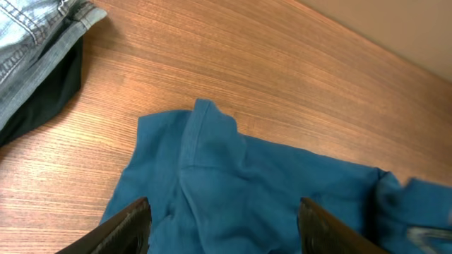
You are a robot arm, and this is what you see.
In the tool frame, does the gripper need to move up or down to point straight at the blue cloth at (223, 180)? down
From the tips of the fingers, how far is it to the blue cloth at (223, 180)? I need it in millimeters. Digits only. 228
